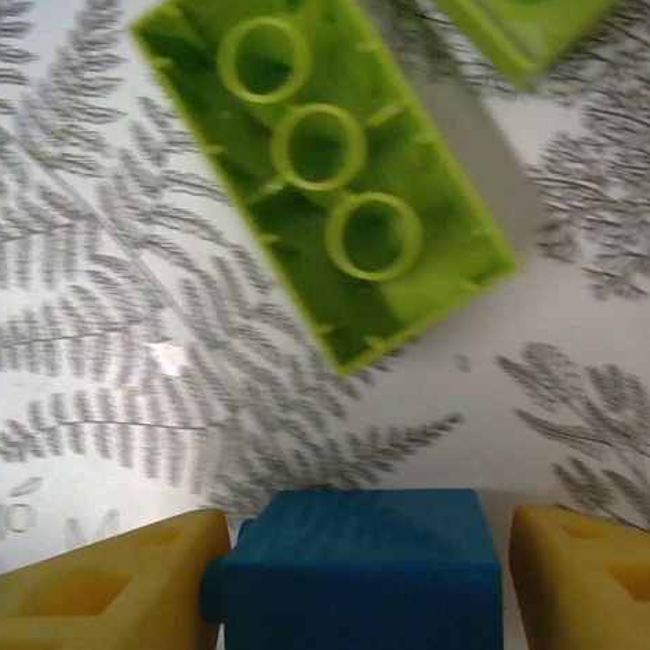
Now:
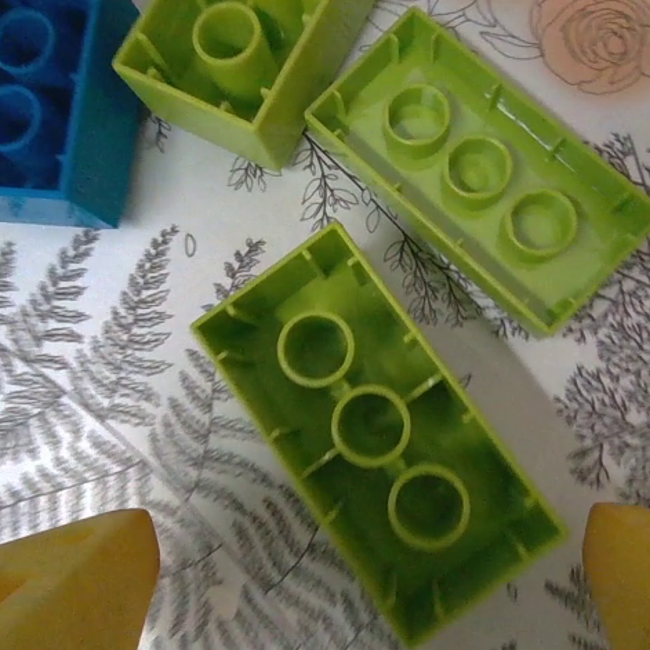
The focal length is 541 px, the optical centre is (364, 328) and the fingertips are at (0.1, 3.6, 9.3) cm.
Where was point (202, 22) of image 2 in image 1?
out of view
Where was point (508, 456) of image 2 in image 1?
[466, 186]
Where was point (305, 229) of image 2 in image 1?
out of view
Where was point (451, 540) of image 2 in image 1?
[394, 268]
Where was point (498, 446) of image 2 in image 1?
[458, 175]
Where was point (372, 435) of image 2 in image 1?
[325, 168]
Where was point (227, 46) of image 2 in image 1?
out of view
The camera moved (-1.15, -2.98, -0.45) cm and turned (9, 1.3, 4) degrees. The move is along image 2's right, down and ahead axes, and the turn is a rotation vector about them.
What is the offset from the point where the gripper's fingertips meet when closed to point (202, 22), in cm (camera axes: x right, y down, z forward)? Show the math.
In image 1: out of view, so can't triangulate
Estimated depth ≈ 10.1 cm
Right of the camera = (x - centre x) * depth / focal length = (202 - 364) * 10.1 / 541 = -3.0 cm
Down from the camera = (y - centre y) * depth / focal length = (22 - 328) * 10.1 / 541 = -5.7 cm
From the fingertips = (right, down, depth) - fingertips = (-3.0, -5.7, 10.1) - (0.1, 3.6, 9.3) = (-3.1, -9.3, 0.8) cm
Is that point where the fingertips would close? no
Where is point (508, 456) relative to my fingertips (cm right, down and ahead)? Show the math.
In image 1: (466, 186)
Lens distortion: small
Corrected for the turn = (466, 186) rotated by (-9, -1.3, -4) degrees = (444, 268)
Parallax in y = 268 - 456 = -188 px
Pixels from centre = 268 - 328 = -60 px
Depth = (focal length * move down - pixels from centre * move ahead) / parallax = (541 * (-2.98) - (-60) * (-0.45)) / (-188) = (-1612.18 - 27) / (-188) = -1639.18 / (-188) = 8.7 cm
Right of the camera = (x - centre x) * depth / focal length = (508 - 364) * 8.7 / 541 = 2.3 cm
Down from the camera = (y - centre y) * depth / focal length = (456 - 328) * 8.7 / 541 = 2.1 cm
From the fingertips = (right, down, depth) - fingertips = (2.3, 2.1, 8.7) - (0.1, 3.6, 9.3) = (2.2, -1.5, -0.6) cm
Is that point where the fingertips would close? maybe
